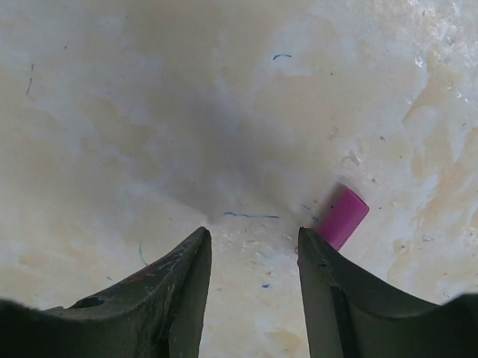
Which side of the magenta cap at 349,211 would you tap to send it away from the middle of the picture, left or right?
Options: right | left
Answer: left
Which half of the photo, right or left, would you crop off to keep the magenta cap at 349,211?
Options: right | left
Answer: left
